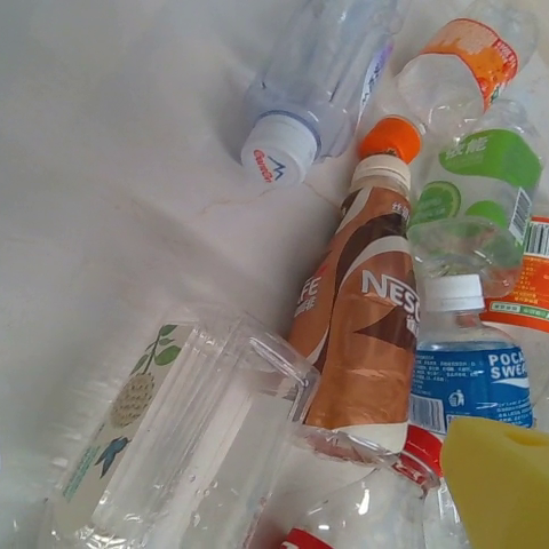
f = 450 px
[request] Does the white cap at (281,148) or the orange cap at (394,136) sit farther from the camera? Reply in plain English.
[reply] Looks like the orange cap.
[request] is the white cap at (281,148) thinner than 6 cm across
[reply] yep
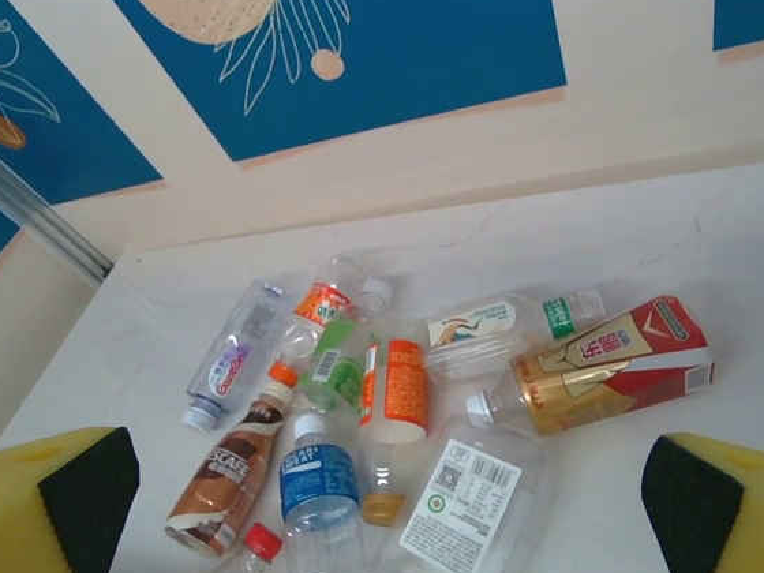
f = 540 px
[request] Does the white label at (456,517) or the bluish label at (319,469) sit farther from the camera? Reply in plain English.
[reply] Looks like the bluish label.
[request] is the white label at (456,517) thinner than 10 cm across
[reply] yep
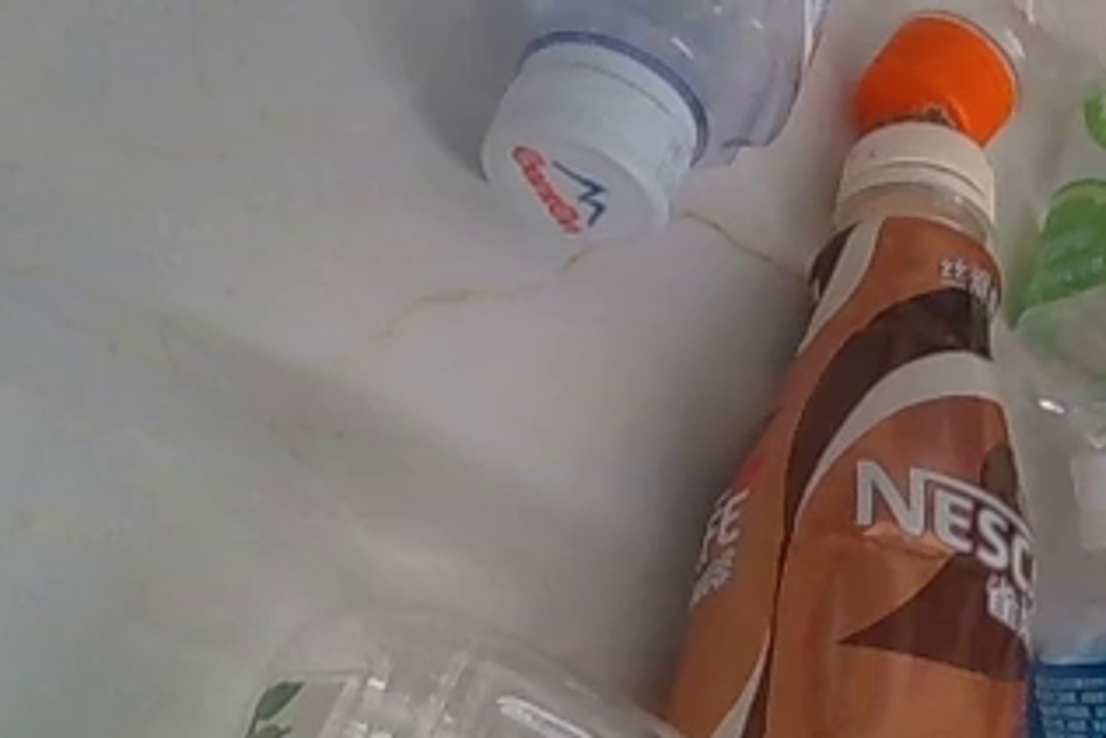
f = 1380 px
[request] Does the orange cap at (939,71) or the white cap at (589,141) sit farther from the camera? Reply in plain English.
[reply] Looks like the orange cap.
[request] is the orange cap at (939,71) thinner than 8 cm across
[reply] yep
